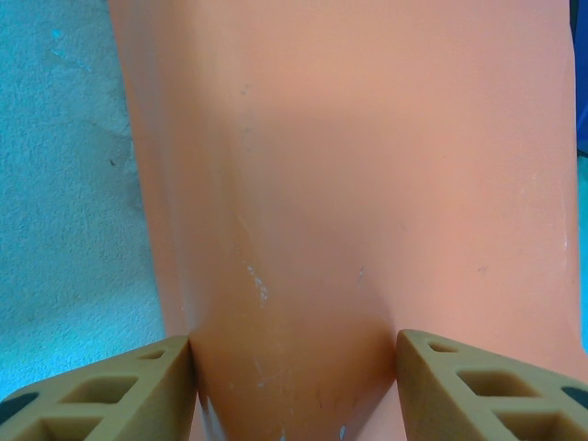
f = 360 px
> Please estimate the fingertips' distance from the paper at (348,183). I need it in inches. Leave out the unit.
2
